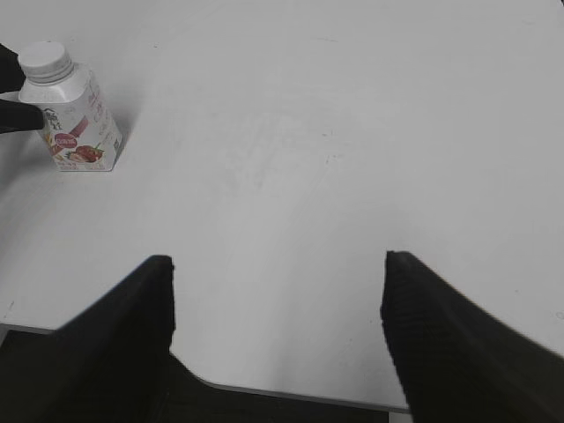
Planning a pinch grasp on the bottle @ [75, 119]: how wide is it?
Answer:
Around 5.6 centimetres across.
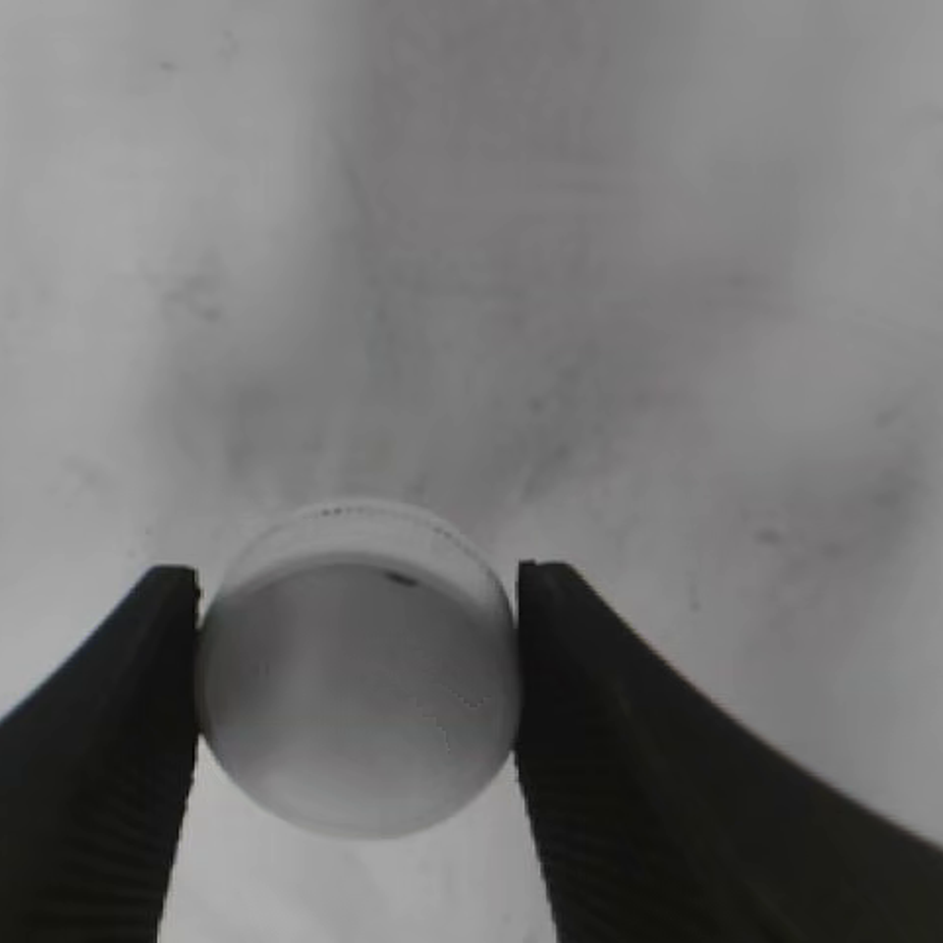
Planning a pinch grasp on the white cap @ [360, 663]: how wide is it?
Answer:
Around 3.6 centimetres across.
